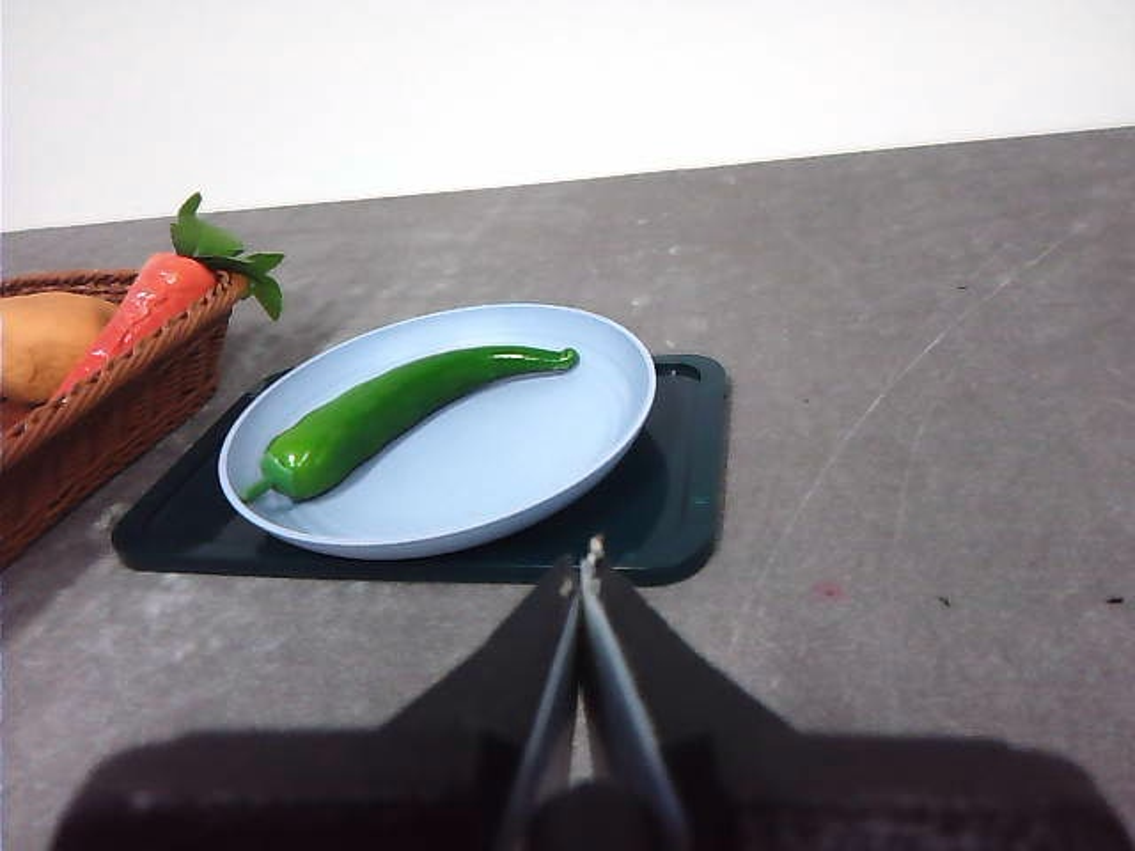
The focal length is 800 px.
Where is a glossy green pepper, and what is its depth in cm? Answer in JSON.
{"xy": [316, 452], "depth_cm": 34.5}
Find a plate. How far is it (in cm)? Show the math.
Pixel: (522, 447)
Opposite edges: (224, 491), (656, 376)
Size in pixels = √((656 − 224)² + (491 − 376)²) = 447 px
True size ≈ 18.9 cm
Distance from the camera = focal length × true size ÷ size in pixels = 800 × 18.9 ÷ 447 = 33.8 cm
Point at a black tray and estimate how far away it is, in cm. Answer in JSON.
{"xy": [657, 506], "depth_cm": 32.7}
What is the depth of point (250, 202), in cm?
80.1
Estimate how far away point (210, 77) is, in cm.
73.6
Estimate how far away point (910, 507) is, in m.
0.308
